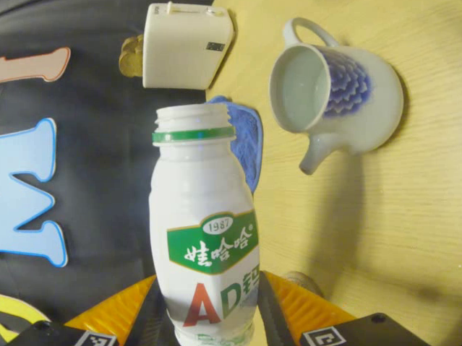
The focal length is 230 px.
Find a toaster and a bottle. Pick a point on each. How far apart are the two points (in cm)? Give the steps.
Toaster: pixel (189, 28), depth ≈ 30.4 cm
Bottle: pixel (202, 212), depth ≈ 8.7 cm
Offset across the image ≈ 29.6 cm
Depth offset = 30.4 - 8.7 = 21.7 cm
Total distance = √(offset across the image² + depth offset²) = √(29.6² + 21.7²) = 36.7 cm
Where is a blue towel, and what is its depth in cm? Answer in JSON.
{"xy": [244, 117], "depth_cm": 36.4}
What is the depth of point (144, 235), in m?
0.457
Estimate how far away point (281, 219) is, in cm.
30.2
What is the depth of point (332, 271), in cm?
20.1
